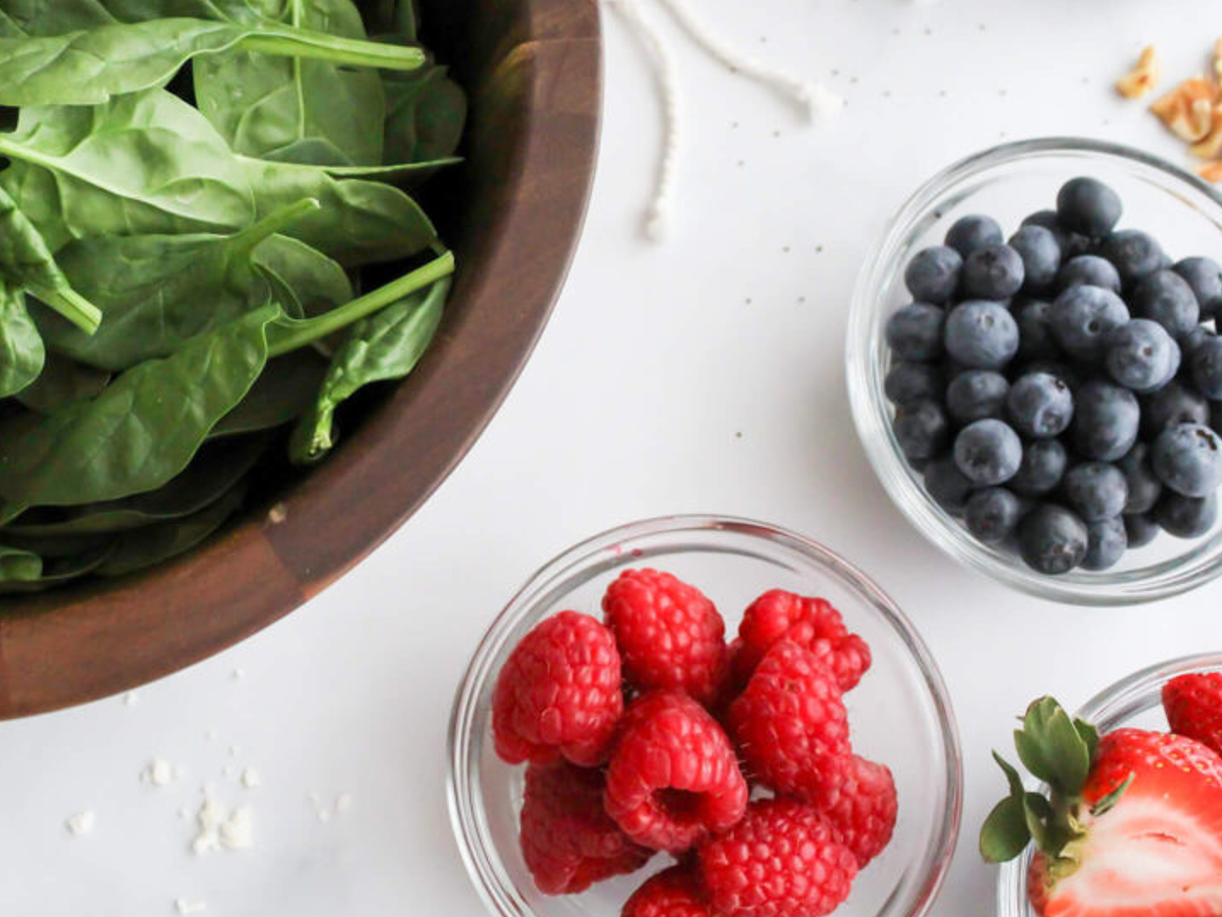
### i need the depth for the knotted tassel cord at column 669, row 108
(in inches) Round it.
around 18 in

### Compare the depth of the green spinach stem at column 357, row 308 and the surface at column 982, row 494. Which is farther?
the surface at column 982, row 494

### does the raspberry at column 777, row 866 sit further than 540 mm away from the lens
no

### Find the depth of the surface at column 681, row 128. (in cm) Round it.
around 46 cm

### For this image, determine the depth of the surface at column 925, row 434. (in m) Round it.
around 0.43 m

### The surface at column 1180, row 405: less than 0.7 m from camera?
yes

